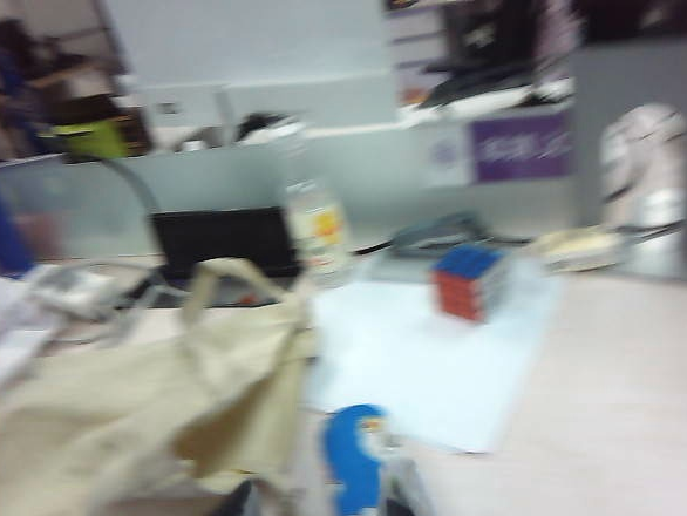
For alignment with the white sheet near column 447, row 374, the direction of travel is right.
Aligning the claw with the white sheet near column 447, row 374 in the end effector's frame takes 7.7 centimeters right and 26.1 centimeters down.
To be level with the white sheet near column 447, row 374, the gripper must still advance 32.5 centimeters.
